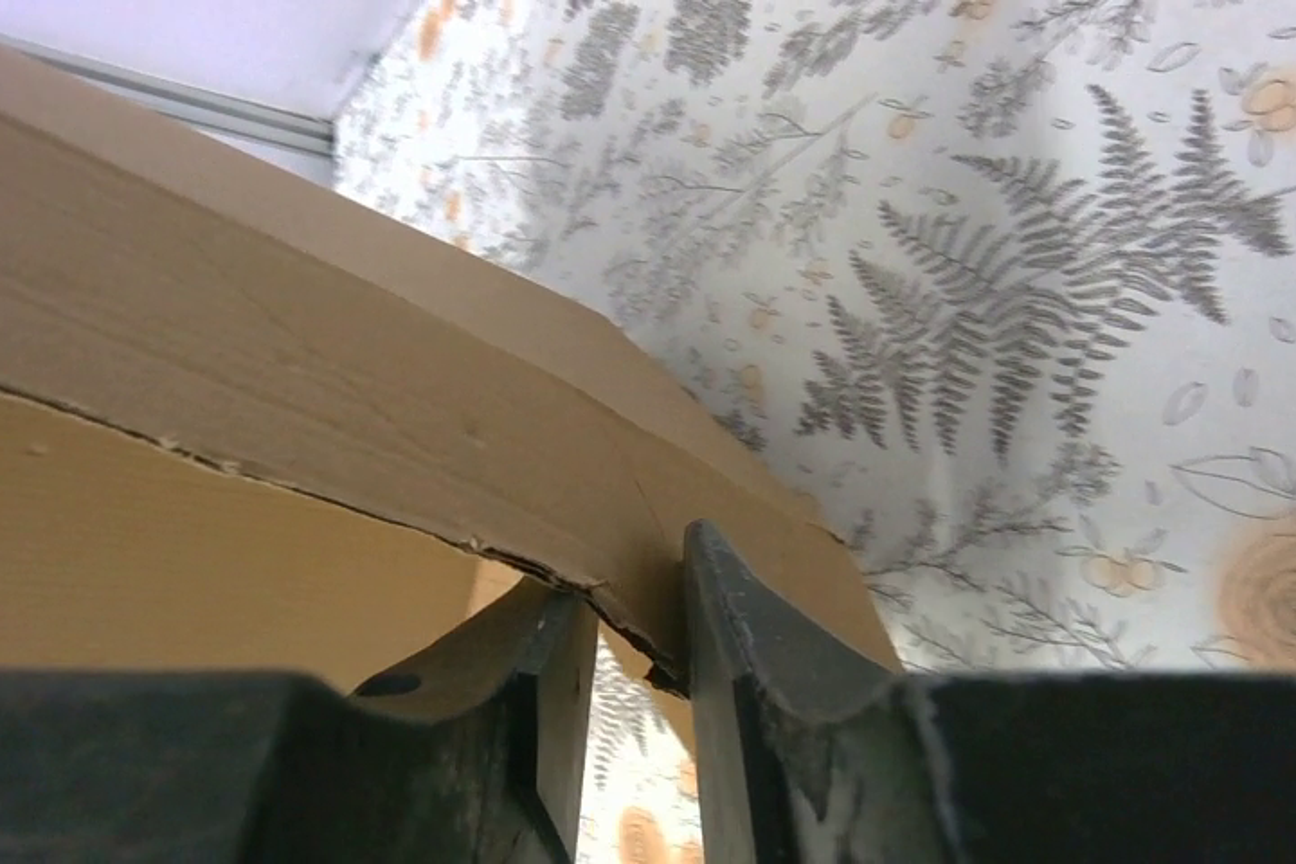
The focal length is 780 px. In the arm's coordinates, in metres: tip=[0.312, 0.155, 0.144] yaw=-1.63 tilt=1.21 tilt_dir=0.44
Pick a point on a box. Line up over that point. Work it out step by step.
Box: pixel (242, 413)
Spot straight below the gripper: (650, 536)
Gap right in the image ≈ 0.003 m
Gap up in the image ≈ 0.018 m
Image right, in the arm's axes = (cos(yaw), sin(yaw)) = (cos(-1.63), sin(-1.63)) = (-0.059, -0.998)
Image up, in the arm's axes = (-sin(yaw), cos(yaw)) = (0.998, -0.059)
Move = gap right * image right + gap up * image up = 0.003 * (-0.059, -0.998) + 0.018 * (0.998, -0.059) = (0.018, -0.004) m
Target = tip + move = (0.312, 0.155) + (0.018, -0.004) = (0.330, 0.151) m
Distance to move = sqrt(0.018^2 + (-0.004)^2) = 0.018 m
Lined up before moving (within 0.02 m)? 0.018 < 0.02, so yes
